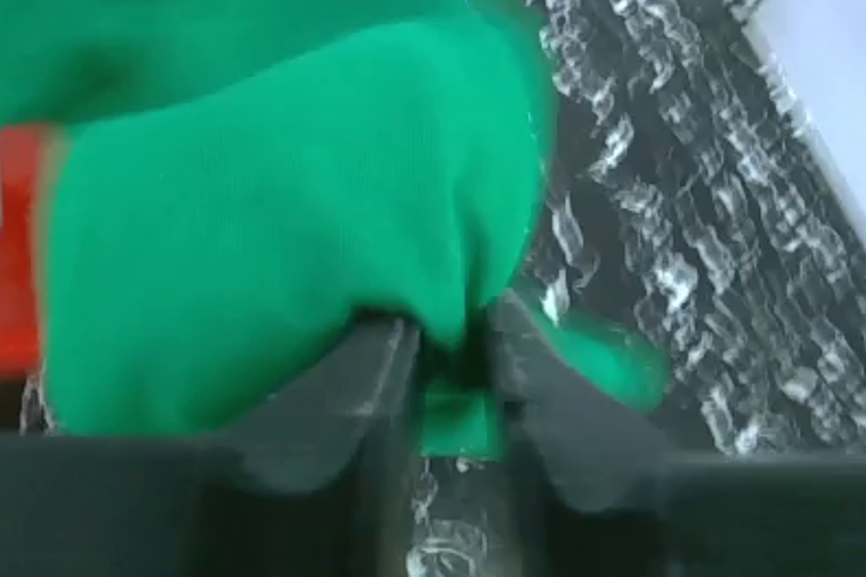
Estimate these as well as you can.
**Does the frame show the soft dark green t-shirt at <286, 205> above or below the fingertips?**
Above

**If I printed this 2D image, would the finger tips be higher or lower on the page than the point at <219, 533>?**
Higher

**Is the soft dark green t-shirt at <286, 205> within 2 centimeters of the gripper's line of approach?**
No

